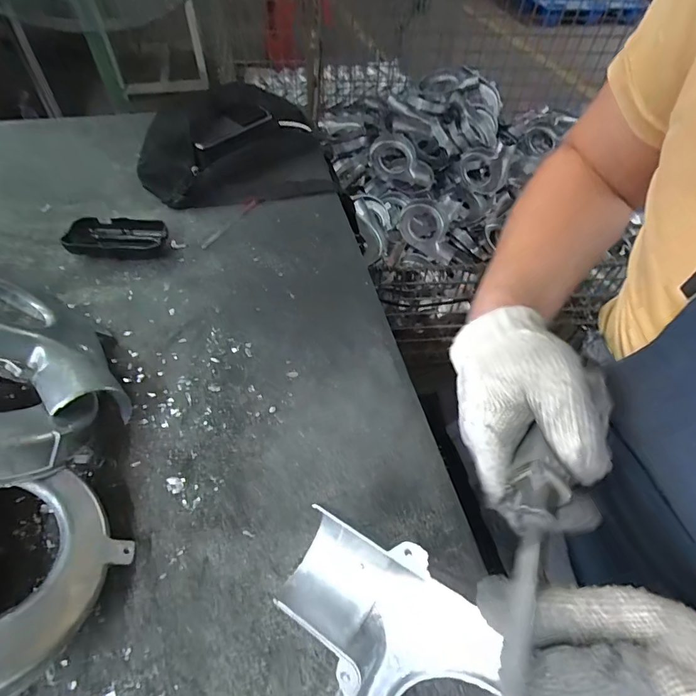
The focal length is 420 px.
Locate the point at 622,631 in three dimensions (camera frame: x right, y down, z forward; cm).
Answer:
(10.8, 11.1, 16.7)

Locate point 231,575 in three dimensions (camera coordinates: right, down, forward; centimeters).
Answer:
(-8.2, 16.0, 29.8)

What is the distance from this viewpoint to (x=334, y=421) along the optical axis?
37.4cm

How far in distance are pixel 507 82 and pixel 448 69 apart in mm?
269

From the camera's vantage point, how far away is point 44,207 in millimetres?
537

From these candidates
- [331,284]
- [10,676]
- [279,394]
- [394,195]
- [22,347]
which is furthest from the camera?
[394,195]

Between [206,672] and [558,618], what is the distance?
217mm

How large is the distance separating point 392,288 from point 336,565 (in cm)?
86.1

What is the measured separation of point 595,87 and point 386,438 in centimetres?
171.8

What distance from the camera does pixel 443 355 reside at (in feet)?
3.678

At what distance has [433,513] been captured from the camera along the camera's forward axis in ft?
1.079

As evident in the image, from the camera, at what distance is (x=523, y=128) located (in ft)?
4.826

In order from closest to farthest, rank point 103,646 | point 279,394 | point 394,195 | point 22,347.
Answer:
point 103,646, point 22,347, point 279,394, point 394,195

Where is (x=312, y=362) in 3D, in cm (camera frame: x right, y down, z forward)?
(-3.5, 1.4, 41.5)

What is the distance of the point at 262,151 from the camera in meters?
0.591

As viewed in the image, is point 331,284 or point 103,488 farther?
point 331,284

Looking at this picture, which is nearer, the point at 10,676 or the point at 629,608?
the point at 629,608

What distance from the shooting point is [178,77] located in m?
2.277

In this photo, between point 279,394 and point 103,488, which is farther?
point 279,394

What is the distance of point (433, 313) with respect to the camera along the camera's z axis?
1.047 meters

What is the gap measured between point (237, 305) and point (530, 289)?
0.960 ft

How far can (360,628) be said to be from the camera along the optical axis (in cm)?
22.7

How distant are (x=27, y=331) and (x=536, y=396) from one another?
0.358 meters
